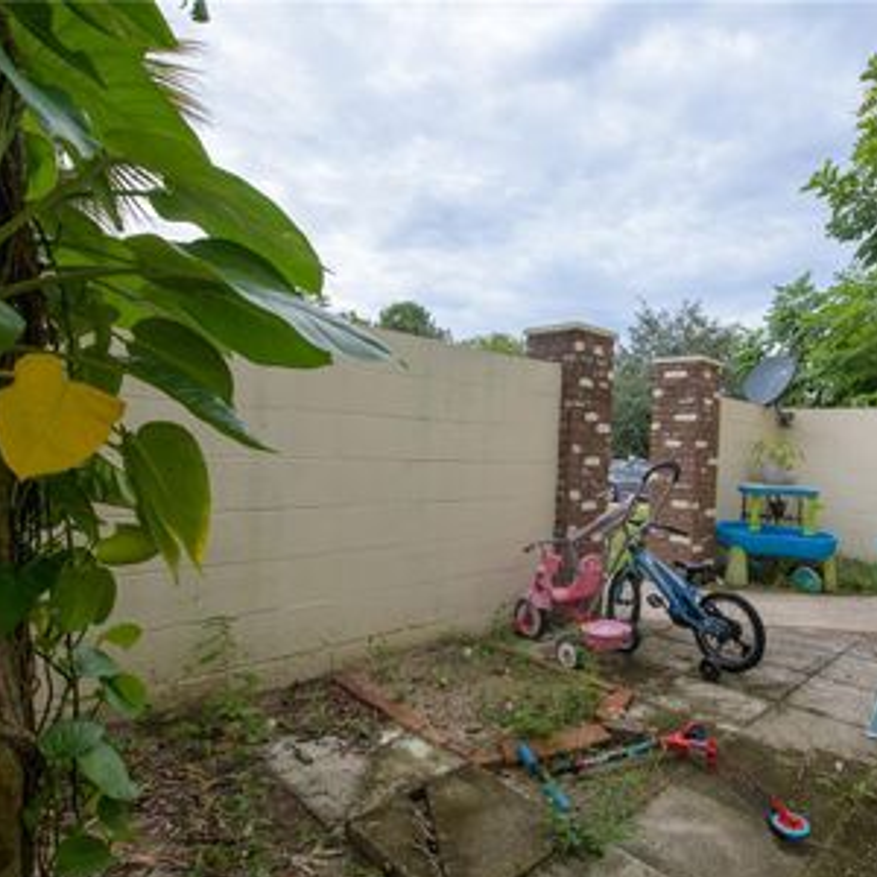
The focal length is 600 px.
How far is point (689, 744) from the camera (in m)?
2.317
